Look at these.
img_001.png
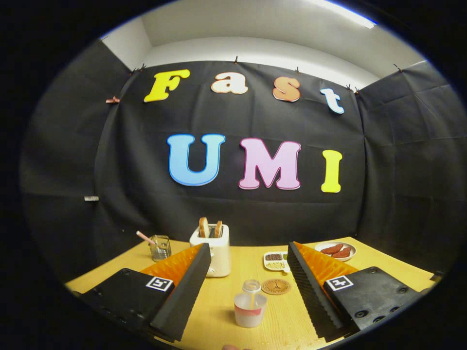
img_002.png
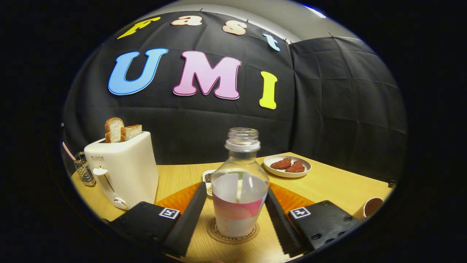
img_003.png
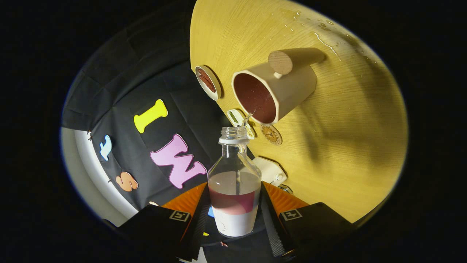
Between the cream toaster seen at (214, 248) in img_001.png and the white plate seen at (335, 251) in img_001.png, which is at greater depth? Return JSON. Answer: {"answer": "white plate"}
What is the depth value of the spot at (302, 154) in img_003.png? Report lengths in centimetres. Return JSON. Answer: {"answer_cm": 32.6}
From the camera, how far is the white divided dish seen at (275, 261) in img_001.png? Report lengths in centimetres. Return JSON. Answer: {"answer_cm": 49.0}
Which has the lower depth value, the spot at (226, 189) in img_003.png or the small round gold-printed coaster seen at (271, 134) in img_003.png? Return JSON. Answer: {"answer": "spot at (226, 189) in img_003.png"}
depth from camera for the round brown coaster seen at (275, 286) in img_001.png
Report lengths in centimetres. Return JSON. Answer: {"answer_cm": 34.0}
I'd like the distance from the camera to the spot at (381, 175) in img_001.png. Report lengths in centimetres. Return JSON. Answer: {"answer_cm": 75.9}
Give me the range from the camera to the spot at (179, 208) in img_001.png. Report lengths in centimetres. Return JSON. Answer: {"answer_cm": 74.1}
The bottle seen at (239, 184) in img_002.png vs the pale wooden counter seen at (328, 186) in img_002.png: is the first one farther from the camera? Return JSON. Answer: {"answer": false}
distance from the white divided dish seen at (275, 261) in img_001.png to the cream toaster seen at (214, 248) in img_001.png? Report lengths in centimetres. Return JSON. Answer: {"answer_cm": 25.9}
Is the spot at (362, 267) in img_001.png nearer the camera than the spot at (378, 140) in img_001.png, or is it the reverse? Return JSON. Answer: {"answer": "spot at (362, 267) in img_001.png"}
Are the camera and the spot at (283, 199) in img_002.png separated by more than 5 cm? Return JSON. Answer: {"answer": true}
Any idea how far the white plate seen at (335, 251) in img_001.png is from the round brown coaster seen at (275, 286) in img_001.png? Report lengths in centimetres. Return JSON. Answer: {"answer_cm": 36.1}
